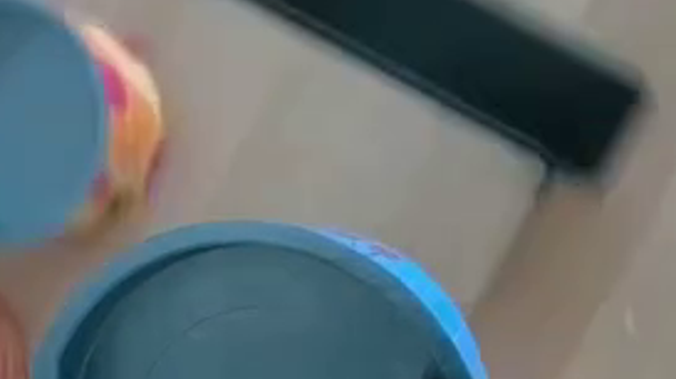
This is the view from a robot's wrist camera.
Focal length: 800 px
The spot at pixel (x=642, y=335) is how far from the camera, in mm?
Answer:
Looks like 244 mm.
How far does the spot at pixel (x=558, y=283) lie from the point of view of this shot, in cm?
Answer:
Roughly 25.0 cm.
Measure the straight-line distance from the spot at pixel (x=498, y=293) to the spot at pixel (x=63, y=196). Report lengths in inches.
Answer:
approx 5.2 in
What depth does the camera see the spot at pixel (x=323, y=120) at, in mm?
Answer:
220 mm.
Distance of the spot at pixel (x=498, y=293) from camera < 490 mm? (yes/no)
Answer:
Yes
